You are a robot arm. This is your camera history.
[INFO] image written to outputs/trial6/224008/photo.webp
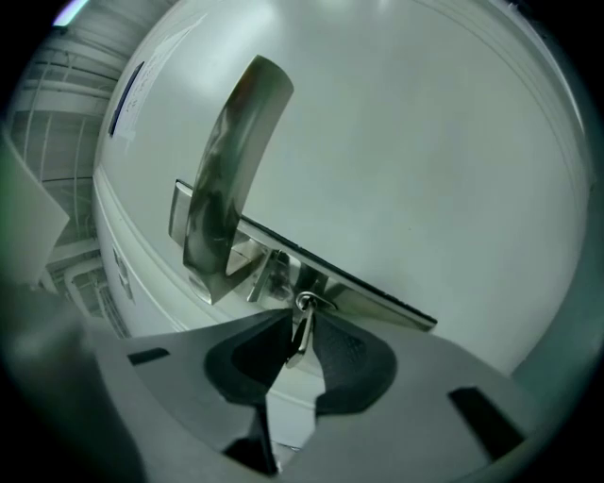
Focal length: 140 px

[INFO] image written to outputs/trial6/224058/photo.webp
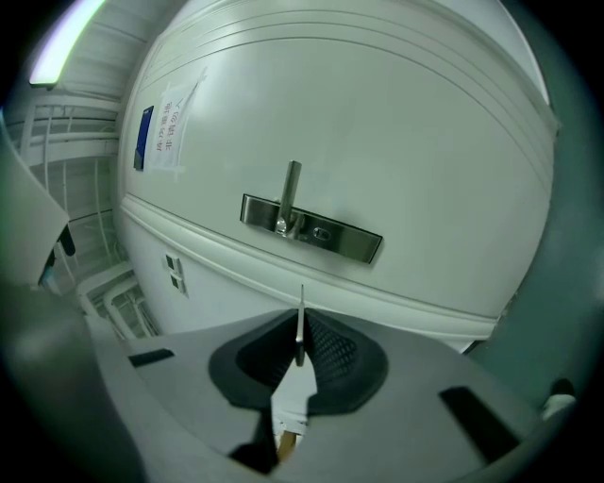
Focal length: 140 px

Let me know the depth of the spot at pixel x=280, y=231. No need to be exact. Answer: 27 centimeters
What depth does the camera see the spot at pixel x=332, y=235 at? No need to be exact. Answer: 30 centimeters
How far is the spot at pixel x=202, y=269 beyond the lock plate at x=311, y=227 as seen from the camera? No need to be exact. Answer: 14 centimeters
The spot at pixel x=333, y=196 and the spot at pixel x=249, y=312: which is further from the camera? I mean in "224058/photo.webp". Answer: the spot at pixel x=249, y=312
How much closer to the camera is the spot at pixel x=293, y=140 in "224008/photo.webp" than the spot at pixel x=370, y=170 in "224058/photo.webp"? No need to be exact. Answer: 15 centimeters
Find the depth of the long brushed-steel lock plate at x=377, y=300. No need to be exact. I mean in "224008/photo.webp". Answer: 10 centimeters
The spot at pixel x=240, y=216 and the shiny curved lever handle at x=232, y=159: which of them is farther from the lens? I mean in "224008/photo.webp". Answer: the spot at pixel x=240, y=216
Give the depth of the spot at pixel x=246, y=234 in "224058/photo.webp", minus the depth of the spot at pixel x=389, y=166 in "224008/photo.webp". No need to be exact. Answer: 27 centimeters
